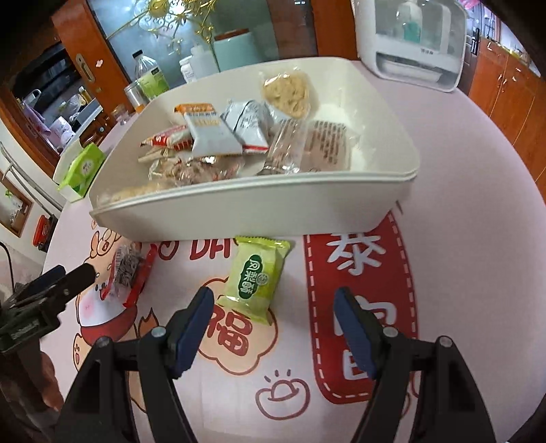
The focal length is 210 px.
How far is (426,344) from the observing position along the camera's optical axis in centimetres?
6.1

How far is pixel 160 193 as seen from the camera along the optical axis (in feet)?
0.422

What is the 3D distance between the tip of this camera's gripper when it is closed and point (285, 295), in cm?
4.4

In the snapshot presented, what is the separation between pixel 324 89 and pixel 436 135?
7.55 inches

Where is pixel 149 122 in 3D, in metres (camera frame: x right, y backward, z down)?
(-0.196, -0.251, -0.176)

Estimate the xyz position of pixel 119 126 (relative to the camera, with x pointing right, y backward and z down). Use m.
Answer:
(-0.512, -0.483, -0.360)

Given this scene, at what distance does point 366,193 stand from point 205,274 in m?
0.156

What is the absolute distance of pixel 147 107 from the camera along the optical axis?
0.243m

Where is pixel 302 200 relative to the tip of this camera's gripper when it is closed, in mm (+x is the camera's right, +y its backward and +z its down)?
(17, -4, -59)

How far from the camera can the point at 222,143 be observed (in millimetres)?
189

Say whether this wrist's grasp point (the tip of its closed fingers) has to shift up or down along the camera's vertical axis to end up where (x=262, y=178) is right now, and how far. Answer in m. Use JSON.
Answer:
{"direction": "up", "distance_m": 0.068}

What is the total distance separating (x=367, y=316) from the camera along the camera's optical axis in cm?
8.2

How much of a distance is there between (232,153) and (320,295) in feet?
0.527

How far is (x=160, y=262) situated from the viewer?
20.7 cm

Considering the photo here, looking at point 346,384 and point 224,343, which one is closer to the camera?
point 346,384

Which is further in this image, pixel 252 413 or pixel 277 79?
pixel 277 79

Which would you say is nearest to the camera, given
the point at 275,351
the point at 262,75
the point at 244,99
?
the point at 275,351

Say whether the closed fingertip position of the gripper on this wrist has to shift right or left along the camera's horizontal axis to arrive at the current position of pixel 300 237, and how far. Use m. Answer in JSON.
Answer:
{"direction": "right", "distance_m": 0.024}

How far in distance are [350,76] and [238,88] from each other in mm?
165

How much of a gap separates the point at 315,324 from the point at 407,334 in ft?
0.267

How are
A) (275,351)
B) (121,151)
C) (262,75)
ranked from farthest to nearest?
(262,75)
(121,151)
(275,351)

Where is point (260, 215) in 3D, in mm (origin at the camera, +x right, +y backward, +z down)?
(-10, -154, -14)

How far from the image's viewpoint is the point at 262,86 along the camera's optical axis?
23.8cm

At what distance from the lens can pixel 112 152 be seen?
0.192 meters

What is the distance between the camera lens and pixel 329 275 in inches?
6.71

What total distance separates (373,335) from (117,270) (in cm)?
28.1

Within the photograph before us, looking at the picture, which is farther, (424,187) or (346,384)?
(424,187)
